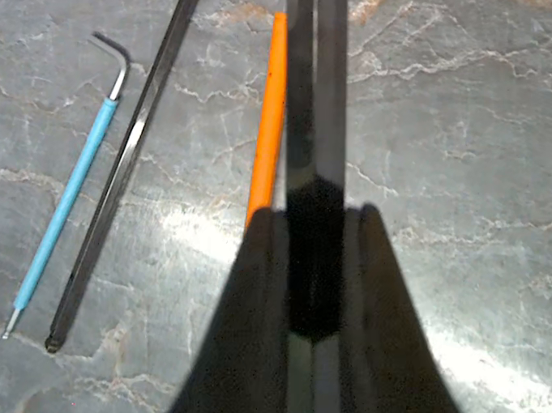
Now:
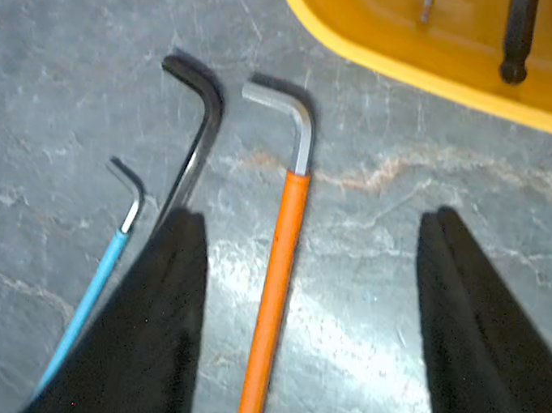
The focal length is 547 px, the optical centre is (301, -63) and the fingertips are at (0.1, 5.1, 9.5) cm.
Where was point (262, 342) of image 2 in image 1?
[262, 173]
